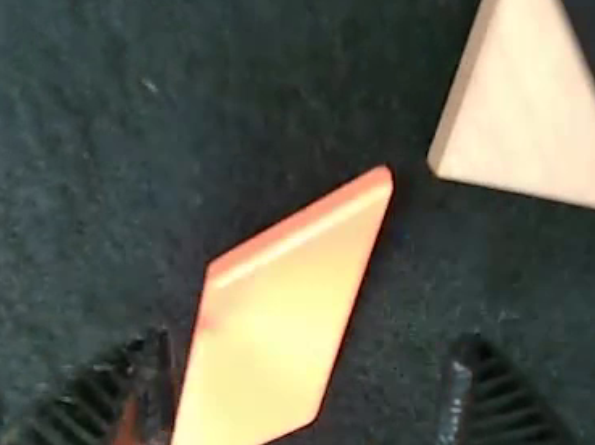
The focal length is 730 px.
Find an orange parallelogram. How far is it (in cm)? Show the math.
Position in the image: (278, 300)
Edge pixels: (201, 300), (339, 347)
Size in the image = √((339 − 201)² + (347 − 300)²) = 146 px
True size ≈ 2.6 cm
Depth = focal length × true size ÷ size in the image = 730 × 2.6 ÷ 146 = 13.0 cm
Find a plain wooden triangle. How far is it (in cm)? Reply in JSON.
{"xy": [524, 128], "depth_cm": 11.0}
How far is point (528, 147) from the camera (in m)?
0.112
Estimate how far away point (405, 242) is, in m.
0.129
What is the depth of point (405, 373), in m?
0.141
